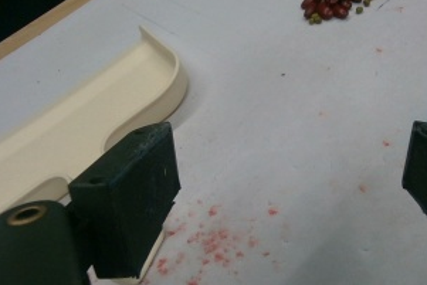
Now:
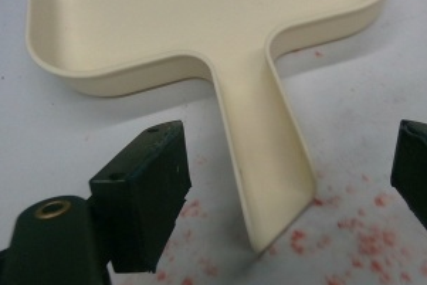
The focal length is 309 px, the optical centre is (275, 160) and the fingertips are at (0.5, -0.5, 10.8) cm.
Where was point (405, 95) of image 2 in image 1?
[216, 135]
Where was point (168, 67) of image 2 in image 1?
[44, 191]
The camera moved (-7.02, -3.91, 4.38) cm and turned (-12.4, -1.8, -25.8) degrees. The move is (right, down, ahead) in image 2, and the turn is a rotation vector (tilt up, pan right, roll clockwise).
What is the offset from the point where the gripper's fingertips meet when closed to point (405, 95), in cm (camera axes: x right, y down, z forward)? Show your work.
In image 1: (216, 135)
Lens distortion: small
With the camera's turn undone = (216, 135) rotated by (12.4, 1.8, 25.8) degrees = (256, 45)
Disparity in x = 256 - 405 = -149 px
Pixels from centre = 256 - 275 = -19 px
Depth = (focal length * move right - pixels from centre * move ahead) / disparity = (309 * (-7.02) - (-19) * 4.38) / (-149) = (-2169.18 - (-83.22)) / (-149) = -2085.96 / (-149) = 14.0 cm
Right of the camera = (x - centre x) * depth / focal length = (405 - 275) * 14.0 / 309 = 5.9 cm
Down from the camera = (y - centre y) * depth / focal length = (95 - 160) * 14.0 / 309 = -2.9 cm
Offset = (right, down, depth) - fingertips = (5.9, -2.9, 14.0) - (0.5, -0.5, 10.8) = (5.4, -2.4, 3.2) cm
Is that point where the fingertips would close? no
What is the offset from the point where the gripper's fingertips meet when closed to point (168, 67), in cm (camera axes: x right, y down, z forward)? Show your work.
In image 1: (44, 191)
Lens distortion: small
With the camera's turn undone = (44, 191) rotated by (12.4, 1.8, 25.8) degrees = (75, 23)
Disparity in x = 75 - 168 = -93 px
Pixels from centre = 75 - 275 = -200 px
Depth = (focal length * move right - pixels from centre * move ahead) / disparity = (309 * (-7.02) - (-200) * 4.38) / (-93) = (-2169.18 - (-876)) / (-93) = -1293.18 / (-93) = 13.9 cm
Right of the camera = (x - centre x) * depth / focal length = (168 - 275) * 13.9 / 309 = -4.8 cm
Down from the camera = (y - centre y) * depth / focal length = (67 - 160) * 13.9 / 309 = -4.2 cm
Offset = (right, down, depth) - fingertips = (-4.8, -4.2, 13.9) - (0.5, -0.5, 10.8) = (-5.3, -3.7, 3.1) cm
Is that point where the fingertips would close? no
